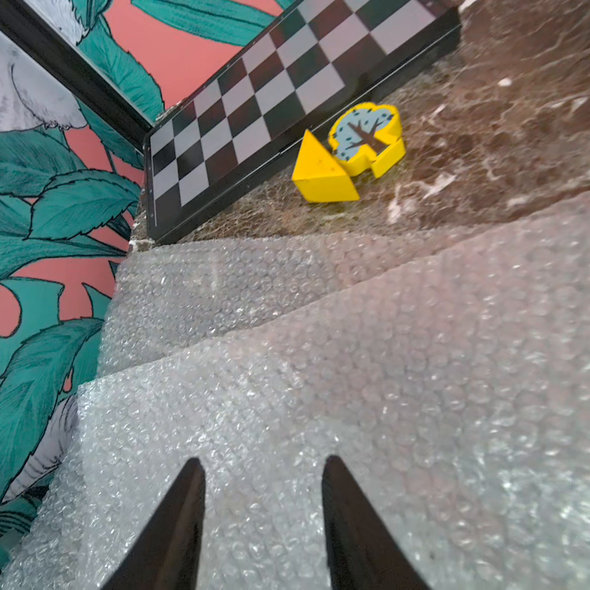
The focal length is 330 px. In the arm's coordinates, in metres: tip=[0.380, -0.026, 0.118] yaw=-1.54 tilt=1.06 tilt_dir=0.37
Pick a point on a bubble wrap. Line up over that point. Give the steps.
Bubble wrap: pixel (409, 408)
Going straight down, the gripper lands at: (358, 475)
Gap right in the image ≈ 0.031 m
Gap up in the image ≈ 0.028 m
Image right, in the arm's axes = (cos(yaw), sin(yaw)) = (cos(-1.54), sin(-1.54)) = (0.031, -1.000)
Image up, in the arm's axes = (-sin(yaw), cos(yaw)) = (1.000, 0.031)
Move = gap right · image right + gap up · image up = 0.031 · (0.031, -1.000) + 0.028 · (1.000, 0.031) = (0.029, -0.030) m
Target = tip + move = (0.380, -0.026) + (0.029, -0.030) = (0.409, -0.056) m
Distance to move = √(0.029² + (-0.030)²) = 0.042 m
Lined up before the move (within 0.02 m)? 0.042 ≥ 0.02, so no
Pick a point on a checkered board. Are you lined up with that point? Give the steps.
Checkered board: pixel (257, 102)
Going straight down, the gripper lands at: (358, 475)
Gap right in the image ≈ -0.043 m
Gap up in the image ≈ 0.274 m
Image right, in the arm's axes = (cos(yaw), sin(yaw)) = (cos(-1.54), sin(-1.54)) = (0.031, -1.000)
Image up, in the arm's axes = (-sin(yaw), cos(yaw)) = (1.000, 0.031)
Move = gap right · image right + gap up · image up = -0.043 · (0.031, -1.000) + 0.274 · (1.000, 0.031) = (0.273, 0.051) m
Target = tip + move = (0.380, -0.026) + (0.273, 0.051) = (0.653, 0.025) m
Distance to move = √(0.273² + 0.051²) = 0.278 m
Lined up (within 0.02 m)? 0.278 ≥ 0.02, so no
